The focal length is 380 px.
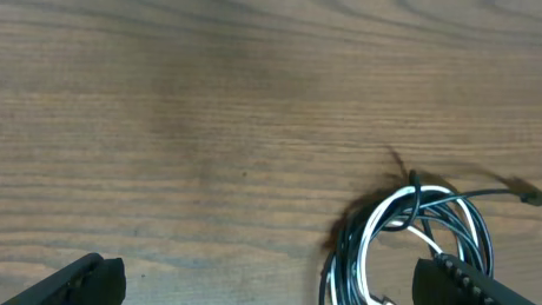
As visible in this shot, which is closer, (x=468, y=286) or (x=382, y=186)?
(x=468, y=286)

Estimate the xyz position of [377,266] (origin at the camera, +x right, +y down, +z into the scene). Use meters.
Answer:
(0.090, 0.097, 0.326)

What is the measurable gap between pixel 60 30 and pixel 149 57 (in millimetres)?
73

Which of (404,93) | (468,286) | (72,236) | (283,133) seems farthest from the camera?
(404,93)

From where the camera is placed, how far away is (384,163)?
0.34 m

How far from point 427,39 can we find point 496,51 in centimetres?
8.1

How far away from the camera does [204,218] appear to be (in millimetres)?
304

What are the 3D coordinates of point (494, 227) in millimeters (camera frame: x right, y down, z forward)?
(208, 70, 356)

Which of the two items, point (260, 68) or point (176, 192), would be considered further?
point (260, 68)

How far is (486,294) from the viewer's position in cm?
7.4

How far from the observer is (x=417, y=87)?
1.203 ft

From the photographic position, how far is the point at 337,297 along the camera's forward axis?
29.8 cm

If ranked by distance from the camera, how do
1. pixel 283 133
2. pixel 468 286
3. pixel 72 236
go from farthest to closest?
pixel 283 133 → pixel 72 236 → pixel 468 286

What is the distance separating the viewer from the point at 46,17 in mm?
307

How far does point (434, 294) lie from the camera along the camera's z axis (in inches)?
3.61

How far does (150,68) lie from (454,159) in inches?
11.32

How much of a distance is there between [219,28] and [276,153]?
12.2 centimetres

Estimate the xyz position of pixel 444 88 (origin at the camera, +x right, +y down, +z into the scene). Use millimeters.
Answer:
(170, -63, 373)

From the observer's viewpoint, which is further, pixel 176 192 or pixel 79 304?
pixel 176 192

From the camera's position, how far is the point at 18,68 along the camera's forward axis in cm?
29.5

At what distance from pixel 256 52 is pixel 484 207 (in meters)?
0.26

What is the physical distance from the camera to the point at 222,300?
296 millimetres

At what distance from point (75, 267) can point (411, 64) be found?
358 millimetres
